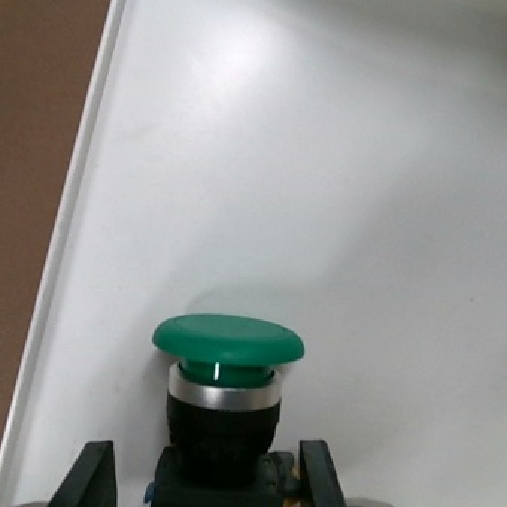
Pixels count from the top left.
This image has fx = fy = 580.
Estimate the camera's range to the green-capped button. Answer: Somewhere near 13 cm.
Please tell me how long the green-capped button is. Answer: It comes to about 3 cm.
